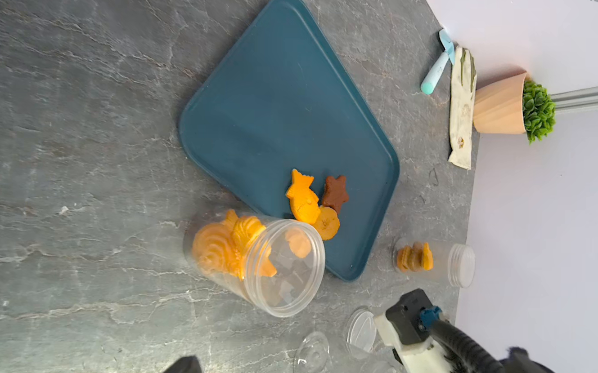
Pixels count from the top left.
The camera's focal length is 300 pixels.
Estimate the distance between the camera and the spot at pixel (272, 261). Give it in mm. 204
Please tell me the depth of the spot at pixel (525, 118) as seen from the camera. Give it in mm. 650
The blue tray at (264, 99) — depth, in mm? 342
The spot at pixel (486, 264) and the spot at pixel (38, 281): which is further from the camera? spot at pixel (486, 264)
